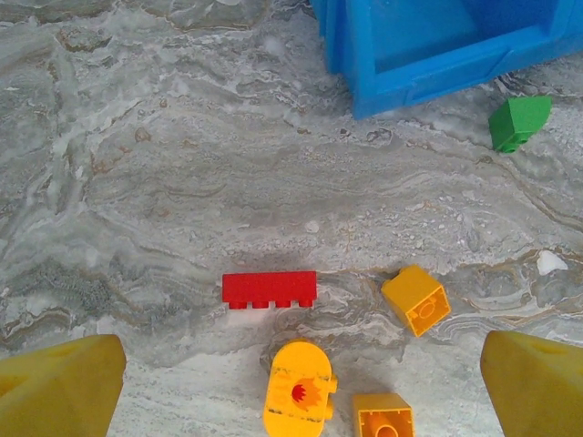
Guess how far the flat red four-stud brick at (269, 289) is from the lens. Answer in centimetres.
about 23.9 cm
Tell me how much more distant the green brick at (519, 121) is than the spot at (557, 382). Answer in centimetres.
about 19.4 cm
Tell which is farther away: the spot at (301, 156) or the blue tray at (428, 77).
the spot at (301, 156)
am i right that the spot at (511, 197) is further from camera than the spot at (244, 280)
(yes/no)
yes
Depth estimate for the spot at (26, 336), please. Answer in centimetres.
about 27.1 cm
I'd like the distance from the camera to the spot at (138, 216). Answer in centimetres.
about 29.0 cm
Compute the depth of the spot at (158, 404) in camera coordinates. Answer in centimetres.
about 25.5 cm
